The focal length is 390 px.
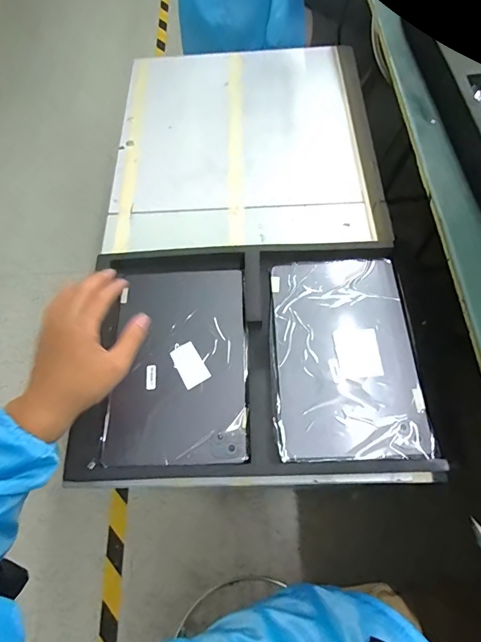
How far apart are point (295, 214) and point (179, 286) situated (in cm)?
21.3

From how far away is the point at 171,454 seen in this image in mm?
439

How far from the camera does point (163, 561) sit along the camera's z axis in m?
0.912

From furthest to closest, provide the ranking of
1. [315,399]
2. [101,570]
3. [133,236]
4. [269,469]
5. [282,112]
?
1. [101,570]
2. [282,112]
3. [133,236]
4. [315,399]
5. [269,469]

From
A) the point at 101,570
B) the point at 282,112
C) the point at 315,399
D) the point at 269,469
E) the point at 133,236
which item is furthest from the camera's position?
the point at 101,570

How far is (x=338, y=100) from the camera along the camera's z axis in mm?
694

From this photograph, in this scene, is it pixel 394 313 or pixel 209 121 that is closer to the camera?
pixel 394 313

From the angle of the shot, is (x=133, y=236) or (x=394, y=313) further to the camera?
(x=133, y=236)

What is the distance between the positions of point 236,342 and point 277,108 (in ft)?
1.465

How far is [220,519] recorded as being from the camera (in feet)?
3.131

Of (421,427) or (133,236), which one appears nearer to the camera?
(421,427)

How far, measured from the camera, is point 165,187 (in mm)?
631

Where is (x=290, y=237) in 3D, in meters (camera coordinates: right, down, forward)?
(0.074, -0.122, 0.569)

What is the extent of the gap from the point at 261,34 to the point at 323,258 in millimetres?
660

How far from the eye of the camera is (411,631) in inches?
16.81

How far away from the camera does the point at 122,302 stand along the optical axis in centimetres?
52.6

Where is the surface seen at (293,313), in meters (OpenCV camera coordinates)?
(0.069, -0.010, 0.508)

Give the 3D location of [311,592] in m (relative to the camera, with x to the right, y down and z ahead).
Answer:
(0.091, 0.349, 0.498)

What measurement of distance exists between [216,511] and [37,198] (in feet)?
3.587

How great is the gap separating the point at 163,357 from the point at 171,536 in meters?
0.657

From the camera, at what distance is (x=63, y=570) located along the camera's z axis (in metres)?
0.904

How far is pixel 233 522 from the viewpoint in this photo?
37.39 inches

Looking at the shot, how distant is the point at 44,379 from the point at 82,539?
758 millimetres
